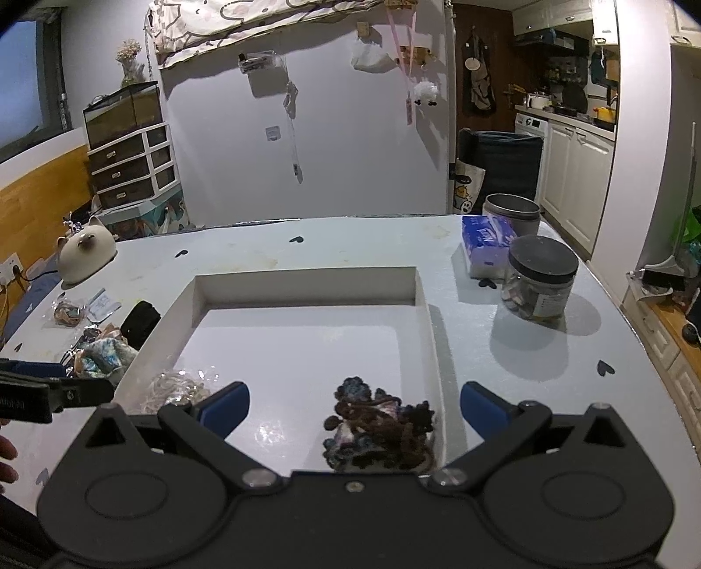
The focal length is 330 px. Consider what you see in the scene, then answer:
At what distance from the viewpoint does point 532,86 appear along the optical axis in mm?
2349

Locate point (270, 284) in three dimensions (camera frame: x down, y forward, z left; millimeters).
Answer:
(-27, 436, 120)

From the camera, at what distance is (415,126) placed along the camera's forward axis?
106.6cm

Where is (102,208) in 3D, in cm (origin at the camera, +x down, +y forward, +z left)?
(-42.1, 106.2, 112.2)

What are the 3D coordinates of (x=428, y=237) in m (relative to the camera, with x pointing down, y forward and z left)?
(-0.123, 0.578, -0.130)

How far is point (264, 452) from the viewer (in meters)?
0.269

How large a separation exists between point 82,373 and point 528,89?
11.980 ft

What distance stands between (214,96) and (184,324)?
109.4cm

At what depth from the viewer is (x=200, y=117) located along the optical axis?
3.480 feet

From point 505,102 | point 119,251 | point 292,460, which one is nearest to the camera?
point 292,460

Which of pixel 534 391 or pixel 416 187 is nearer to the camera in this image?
pixel 534 391

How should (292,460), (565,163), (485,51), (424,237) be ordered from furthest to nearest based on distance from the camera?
(485,51)
(565,163)
(424,237)
(292,460)

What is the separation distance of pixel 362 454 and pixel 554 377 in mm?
230

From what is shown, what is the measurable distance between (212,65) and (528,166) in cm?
135.1

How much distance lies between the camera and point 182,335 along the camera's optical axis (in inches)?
15.60

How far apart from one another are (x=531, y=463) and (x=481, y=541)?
0.077ft

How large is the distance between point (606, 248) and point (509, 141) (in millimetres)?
1002

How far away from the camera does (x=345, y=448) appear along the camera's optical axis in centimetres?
21.5

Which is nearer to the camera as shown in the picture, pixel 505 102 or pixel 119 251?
pixel 119 251

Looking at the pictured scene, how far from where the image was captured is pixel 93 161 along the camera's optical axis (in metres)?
0.927

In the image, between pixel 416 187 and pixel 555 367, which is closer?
pixel 555 367

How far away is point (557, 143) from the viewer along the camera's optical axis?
189.8 centimetres

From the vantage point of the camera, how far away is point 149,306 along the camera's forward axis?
41.1 centimetres
